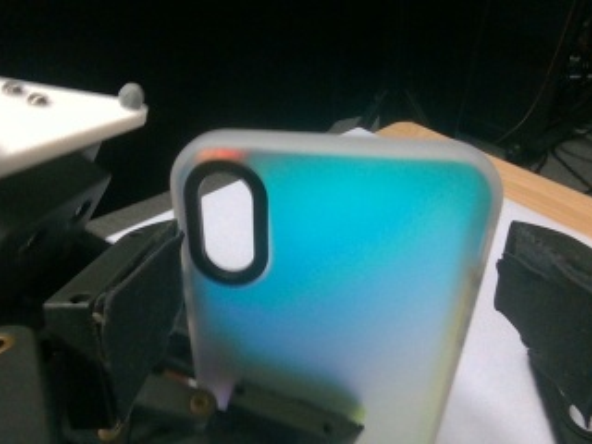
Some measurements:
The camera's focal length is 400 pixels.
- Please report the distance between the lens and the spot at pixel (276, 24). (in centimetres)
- About 122.4cm.
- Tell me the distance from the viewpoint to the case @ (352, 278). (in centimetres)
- About 9.5cm.
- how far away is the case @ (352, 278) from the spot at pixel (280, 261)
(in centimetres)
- About 1.8cm.
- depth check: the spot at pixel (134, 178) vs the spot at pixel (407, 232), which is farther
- The spot at pixel (134, 178).
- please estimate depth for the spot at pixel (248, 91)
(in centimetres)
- About 129.0cm.
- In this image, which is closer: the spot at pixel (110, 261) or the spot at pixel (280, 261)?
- The spot at pixel (110, 261).
